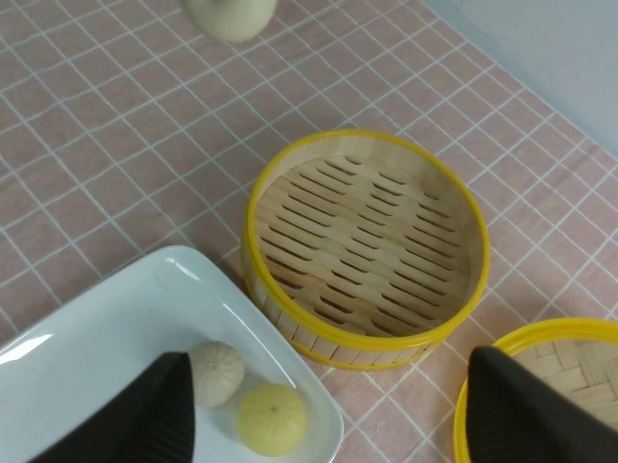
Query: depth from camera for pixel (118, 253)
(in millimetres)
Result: 549 mm
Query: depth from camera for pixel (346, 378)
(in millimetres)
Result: 519 mm
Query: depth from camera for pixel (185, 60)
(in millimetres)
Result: 693 mm
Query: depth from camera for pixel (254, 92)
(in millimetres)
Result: 682 mm
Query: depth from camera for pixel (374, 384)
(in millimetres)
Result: 520 mm
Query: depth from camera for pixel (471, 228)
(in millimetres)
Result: 563 mm
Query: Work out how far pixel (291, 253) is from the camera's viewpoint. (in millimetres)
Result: 546 mm
